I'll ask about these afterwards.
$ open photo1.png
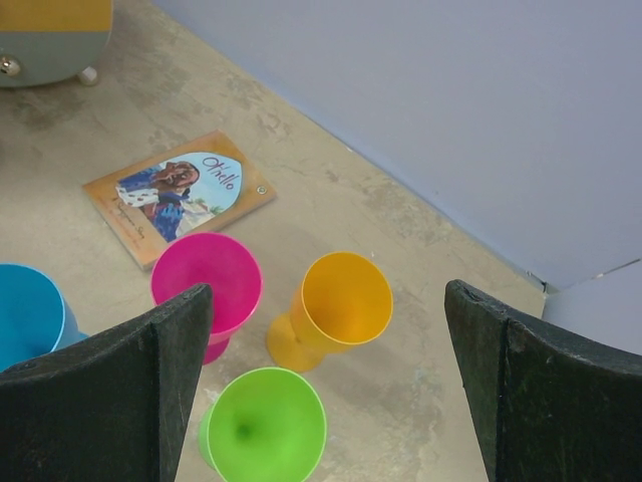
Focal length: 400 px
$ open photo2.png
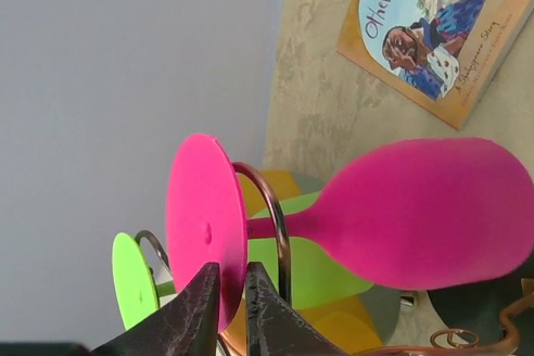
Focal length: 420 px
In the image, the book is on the right.
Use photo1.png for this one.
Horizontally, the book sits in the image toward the left.
